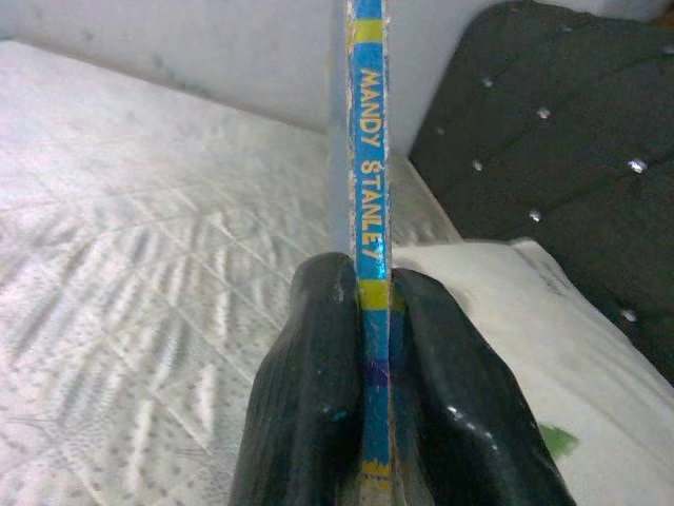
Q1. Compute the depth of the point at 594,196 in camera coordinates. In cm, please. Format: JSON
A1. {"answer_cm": 77.3}

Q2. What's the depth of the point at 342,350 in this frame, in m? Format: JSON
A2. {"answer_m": 0.065}

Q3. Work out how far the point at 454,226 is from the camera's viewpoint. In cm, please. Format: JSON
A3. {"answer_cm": 115.1}

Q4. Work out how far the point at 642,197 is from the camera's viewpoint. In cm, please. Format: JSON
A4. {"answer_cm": 69.0}

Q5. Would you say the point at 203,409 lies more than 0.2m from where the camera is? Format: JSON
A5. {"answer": true}

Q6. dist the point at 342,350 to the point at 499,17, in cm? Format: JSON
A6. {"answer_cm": 134.7}

